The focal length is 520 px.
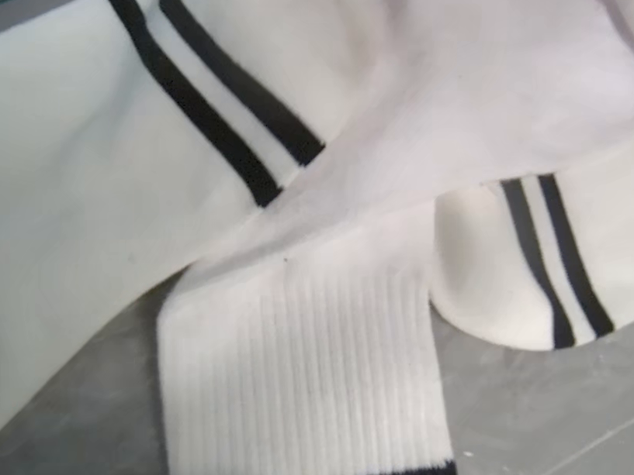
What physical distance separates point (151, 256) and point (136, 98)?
4.1cm

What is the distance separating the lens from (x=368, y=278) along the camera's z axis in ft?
0.455

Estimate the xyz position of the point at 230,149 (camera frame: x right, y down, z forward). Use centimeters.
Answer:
(-2.3, -2.1, 14.2)

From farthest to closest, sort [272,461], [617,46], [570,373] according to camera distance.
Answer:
[617,46]
[570,373]
[272,461]

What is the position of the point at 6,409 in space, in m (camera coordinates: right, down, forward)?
(-0.072, 0.038, 0.116)

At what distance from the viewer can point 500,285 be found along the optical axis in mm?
143

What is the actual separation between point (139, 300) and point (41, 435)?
3.7 cm

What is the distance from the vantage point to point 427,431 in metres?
0.127

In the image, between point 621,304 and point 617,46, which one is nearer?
point 621,304

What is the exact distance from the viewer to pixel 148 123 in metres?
0.141

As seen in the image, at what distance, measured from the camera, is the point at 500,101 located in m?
0.160

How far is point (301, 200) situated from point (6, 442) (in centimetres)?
9.0

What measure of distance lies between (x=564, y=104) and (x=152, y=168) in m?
0.121

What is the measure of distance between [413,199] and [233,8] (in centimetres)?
7.2

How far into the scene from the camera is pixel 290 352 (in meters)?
0.130

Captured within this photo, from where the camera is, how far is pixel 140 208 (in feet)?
0.441

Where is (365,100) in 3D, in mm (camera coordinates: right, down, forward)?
(13, -35, 154)

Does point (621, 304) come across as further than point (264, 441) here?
Yes

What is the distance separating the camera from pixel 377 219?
0.143m

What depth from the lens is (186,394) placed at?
0.123 meters

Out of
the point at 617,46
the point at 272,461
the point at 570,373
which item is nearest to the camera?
the point at 272,461

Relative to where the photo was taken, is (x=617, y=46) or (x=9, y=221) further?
(x=617, y=46)
